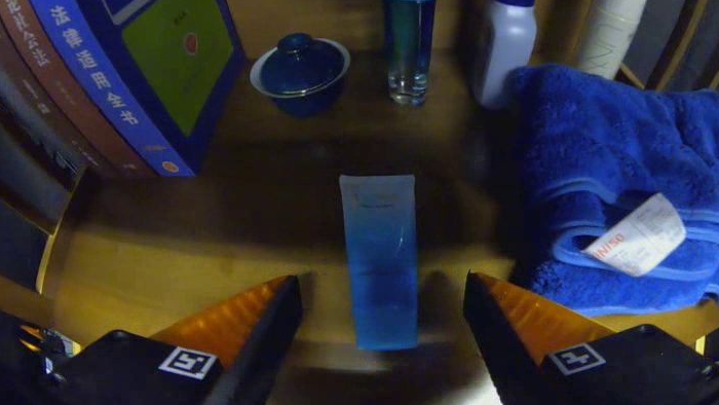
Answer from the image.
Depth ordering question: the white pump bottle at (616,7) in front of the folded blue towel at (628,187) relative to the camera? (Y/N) N
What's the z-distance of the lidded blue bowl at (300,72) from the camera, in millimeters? 214mm
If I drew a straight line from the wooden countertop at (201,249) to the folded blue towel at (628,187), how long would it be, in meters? 0.250m
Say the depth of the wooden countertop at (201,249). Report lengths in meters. 0.209m
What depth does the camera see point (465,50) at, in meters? 0.286m
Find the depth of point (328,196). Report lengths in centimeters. 22.2cm
